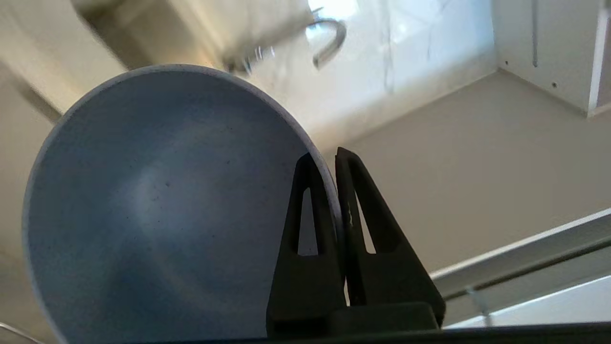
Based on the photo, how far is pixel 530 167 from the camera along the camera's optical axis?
711 millimetres

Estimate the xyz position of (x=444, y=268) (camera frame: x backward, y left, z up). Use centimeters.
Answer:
(-65.3, -29.7, -19.5)

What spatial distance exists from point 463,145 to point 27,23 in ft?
2.920

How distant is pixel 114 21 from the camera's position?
533mm

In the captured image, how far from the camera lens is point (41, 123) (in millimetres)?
373

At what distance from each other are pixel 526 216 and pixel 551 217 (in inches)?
1.62

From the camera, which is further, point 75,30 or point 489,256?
point 489,256

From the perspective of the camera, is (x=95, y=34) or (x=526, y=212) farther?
(x=526, y=212)

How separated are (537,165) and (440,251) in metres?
0.303

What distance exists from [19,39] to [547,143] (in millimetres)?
964

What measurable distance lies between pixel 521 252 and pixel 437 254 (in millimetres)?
160

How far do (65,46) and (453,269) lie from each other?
2.468ft

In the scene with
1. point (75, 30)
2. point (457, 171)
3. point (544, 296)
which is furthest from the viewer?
point (457, 171)

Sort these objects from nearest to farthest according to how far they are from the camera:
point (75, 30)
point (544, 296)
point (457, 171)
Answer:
point (75, 30) < point (544, 296) < point (457, 171)

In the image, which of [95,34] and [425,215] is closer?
[95,34]

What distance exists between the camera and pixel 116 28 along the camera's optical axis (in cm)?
53.6

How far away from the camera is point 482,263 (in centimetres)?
64.7

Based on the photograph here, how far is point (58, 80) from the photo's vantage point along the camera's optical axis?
1.173 ft

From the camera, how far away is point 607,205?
59.3 centimetres

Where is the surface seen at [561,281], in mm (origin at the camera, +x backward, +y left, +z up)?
(-588, -491, -201)

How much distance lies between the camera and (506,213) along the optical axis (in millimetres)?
660

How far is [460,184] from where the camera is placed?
76.7 centimetres

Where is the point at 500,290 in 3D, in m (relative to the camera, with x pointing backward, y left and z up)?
(-0.621, -0.395, -0.231)
